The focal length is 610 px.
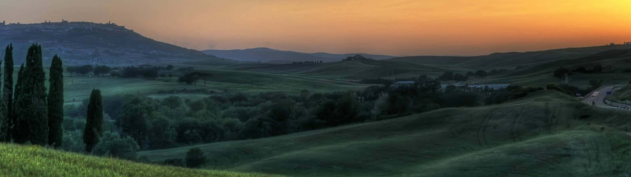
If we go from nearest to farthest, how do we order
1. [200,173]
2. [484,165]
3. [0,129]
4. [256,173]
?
1. [200,173]
2. [256,173]
3. [0,129]
4. [484,165]

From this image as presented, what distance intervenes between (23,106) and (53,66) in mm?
7414

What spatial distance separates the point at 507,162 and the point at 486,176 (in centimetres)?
578

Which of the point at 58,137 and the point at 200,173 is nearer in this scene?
the point at 200,173

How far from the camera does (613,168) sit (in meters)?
73.6

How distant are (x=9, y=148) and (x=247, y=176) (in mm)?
7510

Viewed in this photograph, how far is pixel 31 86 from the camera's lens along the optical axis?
6351 cm

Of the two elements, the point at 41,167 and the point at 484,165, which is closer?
the point at 41,167

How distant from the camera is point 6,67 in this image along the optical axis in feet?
216

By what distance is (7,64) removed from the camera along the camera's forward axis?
215 ft

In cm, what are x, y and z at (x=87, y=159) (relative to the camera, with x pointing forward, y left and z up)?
(1922, 694, -218)

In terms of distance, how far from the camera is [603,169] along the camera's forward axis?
73.4m

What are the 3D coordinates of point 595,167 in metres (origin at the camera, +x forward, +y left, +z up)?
(74.41, -35.26, -10.03)

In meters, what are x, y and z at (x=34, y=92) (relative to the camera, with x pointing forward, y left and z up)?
(63.41, 28.16, -0.36)

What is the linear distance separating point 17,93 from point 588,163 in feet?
219

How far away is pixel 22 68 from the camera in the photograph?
64.5 meters

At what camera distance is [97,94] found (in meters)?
79.0

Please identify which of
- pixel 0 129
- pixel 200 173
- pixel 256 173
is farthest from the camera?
pixel 0 129

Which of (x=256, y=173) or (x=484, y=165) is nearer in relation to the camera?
(x=256, y=173)

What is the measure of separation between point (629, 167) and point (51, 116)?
67117 millimetres

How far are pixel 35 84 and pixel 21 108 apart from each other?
2766mm

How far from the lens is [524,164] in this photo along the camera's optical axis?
7692 centimetres

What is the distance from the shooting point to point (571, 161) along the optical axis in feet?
253
